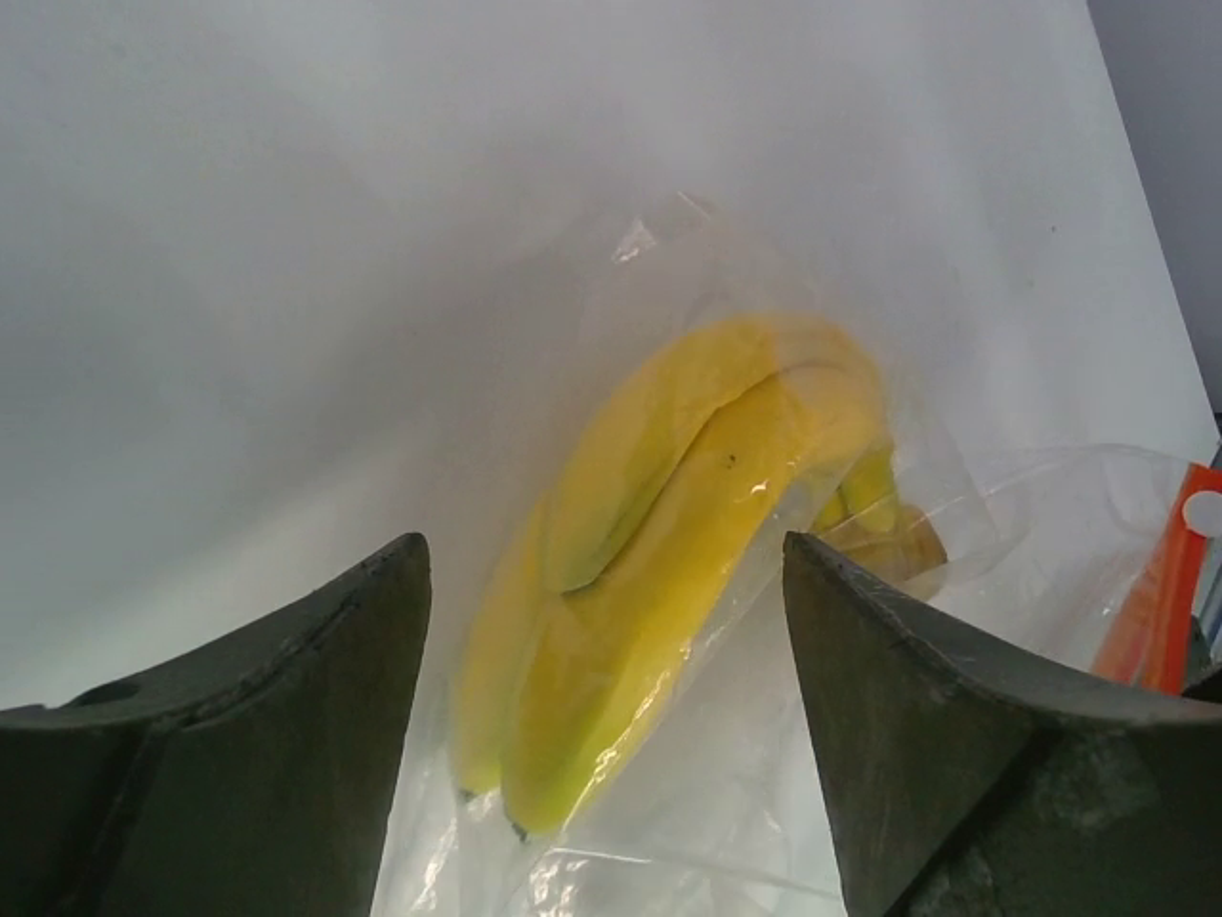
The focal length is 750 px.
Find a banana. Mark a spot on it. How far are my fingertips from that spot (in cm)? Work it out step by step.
Where the fingertips would meet: at (605, 553), depth ≈ 14.9 cm
Banana: at (613, 648), depth ≈ 15.8 cm
Ahead = object depth - fingertip depth = 15.8 - 14.9 = 0.9 cm
Right of the fingertips ≈ 0.2 cm
Down from the fingertips ≈ 2.2 cm
Straight-line distance = sqrt(ahead^2 + right^2 + down^2) = sqrt(0.9^2 + 0.2^2 + 2.2^2) = 2.4 cm
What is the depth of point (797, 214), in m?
0.288
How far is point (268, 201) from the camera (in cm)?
18.0
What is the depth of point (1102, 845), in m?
0.057
